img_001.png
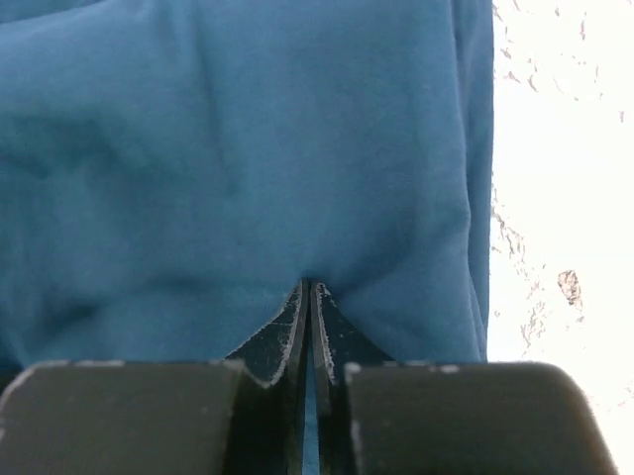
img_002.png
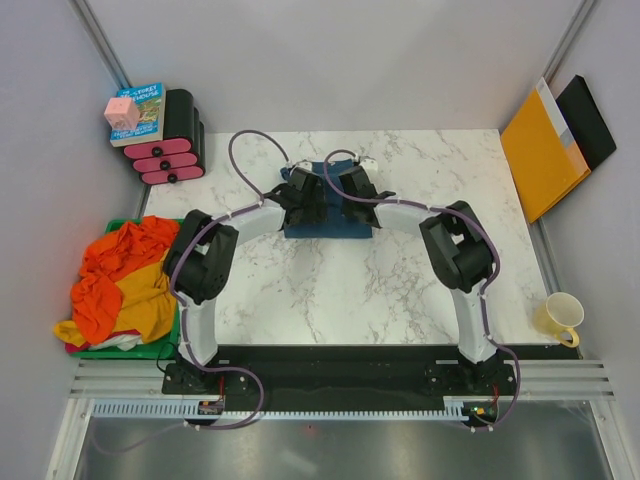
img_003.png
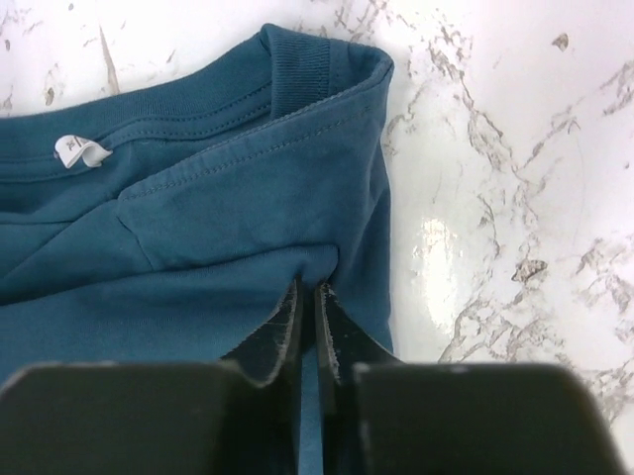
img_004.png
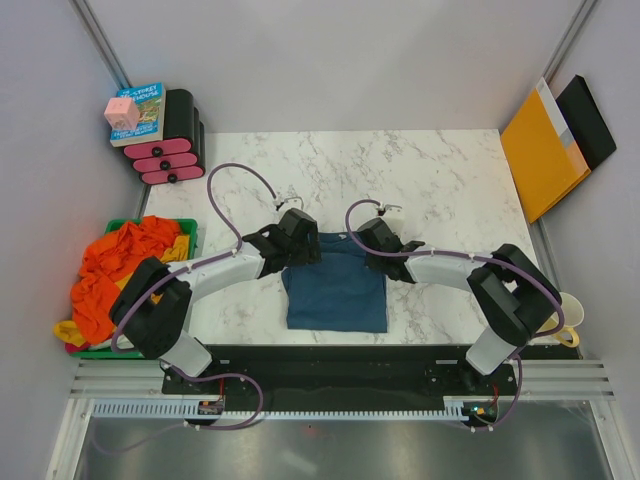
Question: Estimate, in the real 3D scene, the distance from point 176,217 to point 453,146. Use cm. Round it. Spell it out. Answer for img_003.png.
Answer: eleven centimetres

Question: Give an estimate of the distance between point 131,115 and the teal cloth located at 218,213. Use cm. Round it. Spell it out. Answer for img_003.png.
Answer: five centimetres

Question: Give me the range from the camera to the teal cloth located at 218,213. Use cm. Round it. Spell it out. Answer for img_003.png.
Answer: fourteen centimetres

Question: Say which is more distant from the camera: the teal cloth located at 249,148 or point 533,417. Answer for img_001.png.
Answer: the teal cloth located at 249,148

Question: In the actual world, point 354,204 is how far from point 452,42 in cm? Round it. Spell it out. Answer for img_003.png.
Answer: seven centimetres

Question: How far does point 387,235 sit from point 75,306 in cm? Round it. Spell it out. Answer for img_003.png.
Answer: thirteen centimetres

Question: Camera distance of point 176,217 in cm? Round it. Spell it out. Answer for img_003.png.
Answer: fifteen centimetres

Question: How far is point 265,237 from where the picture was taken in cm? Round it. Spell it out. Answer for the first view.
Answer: fifteen centimetres

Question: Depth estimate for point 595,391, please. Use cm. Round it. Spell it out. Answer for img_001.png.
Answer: fourteen centimetres

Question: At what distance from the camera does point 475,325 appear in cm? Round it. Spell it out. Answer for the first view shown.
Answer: fourteen centimetres

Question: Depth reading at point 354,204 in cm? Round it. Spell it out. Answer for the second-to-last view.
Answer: fourteen centimetres

